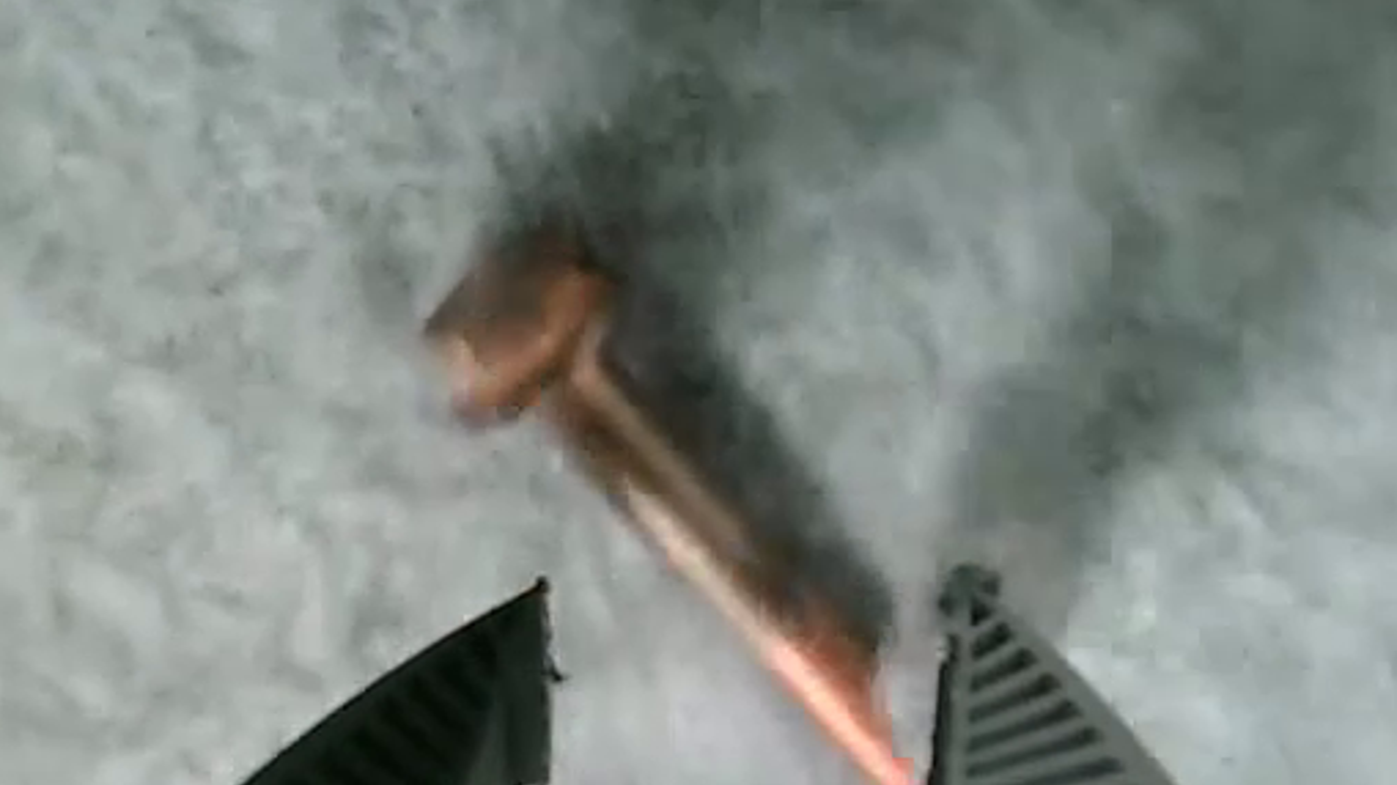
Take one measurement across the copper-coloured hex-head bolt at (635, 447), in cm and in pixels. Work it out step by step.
True span: about 6.4 cm
Edge pixels: (465, 277), (871, 683)
Span in pixels = sqrt((871 - 465)^2 + (683 - 277)^2) = 574 px
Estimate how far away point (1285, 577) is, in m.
0.13
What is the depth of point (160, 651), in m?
0.15
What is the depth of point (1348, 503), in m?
0.13
